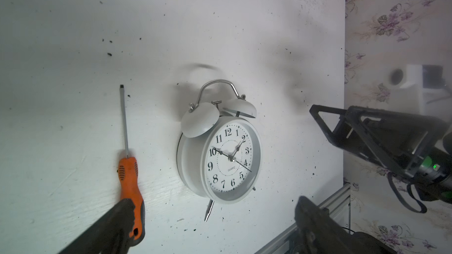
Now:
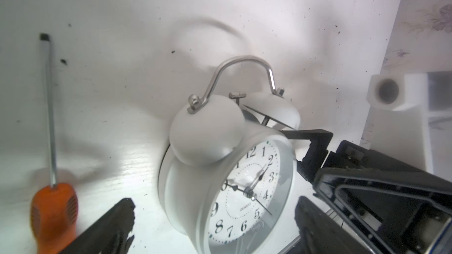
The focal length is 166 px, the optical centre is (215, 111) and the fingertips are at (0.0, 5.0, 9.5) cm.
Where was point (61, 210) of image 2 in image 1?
[133, 166]
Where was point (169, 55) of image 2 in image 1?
[176, 86]
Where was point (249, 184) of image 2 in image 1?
[231, 153]
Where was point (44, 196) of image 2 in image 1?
[125, 160]
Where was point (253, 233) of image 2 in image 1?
[240, 186]
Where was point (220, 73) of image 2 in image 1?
[202, 90]
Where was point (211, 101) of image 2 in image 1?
[200, 105]
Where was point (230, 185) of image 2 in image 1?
[217, 151]
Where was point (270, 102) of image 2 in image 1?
[236, 103]
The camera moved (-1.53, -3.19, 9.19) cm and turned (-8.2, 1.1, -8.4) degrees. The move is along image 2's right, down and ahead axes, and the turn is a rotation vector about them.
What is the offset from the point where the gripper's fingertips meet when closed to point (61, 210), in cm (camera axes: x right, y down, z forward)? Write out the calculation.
Match in image 1: (133, 166)
Lens distortion: small
Without the rotation = (133, 166) rotated by (8.2, -1.1, 8.4) degrees = (126, 129)
Parallax in y = 129 - 210 = -81 px
Pixels from centre = 129 - 111 = 18 px
Depth = (focal length * move down - pixels from centre * move ahead) / parallax = (166 * (-3.19) - 18 * 9.19) / (-81) = (-529.54 - 165.42) / (-81) = -694.96 / (-81) = 8.6 cm
Right of the camera ~ -8.0 cm
Down from the camera ~ 4.8 cm
From the fingertips = (right, down, depth) - fingertips = (-8.0, 4.8, 8.6) - (0.0, 5.0, 9.5) = (-8.0, -0.2, -0.9) cm
Between the fingers? no
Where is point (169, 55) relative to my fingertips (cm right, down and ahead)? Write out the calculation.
Match in image 1: (176, 86)
Lens distortion: small
Without the rotation = (176, 86) rotated by (8.2, -1.1, 8.4) degrees = (177, 55)
Parallax in x = 177 - 169 = 8 px, too small to triangulate
Estimated depth ~ 11.6 cm
Right of the camera ~ -3.2 cm
Down from the camera ~ -3.6 cm
From the fingertips = (right, down, depth) - fingertips = (-3.2, -3.6, 11.6) - (0.0, 5.0, 9.5) = (-3.2, -8.6, 2.1) cm
Between the fingers? no
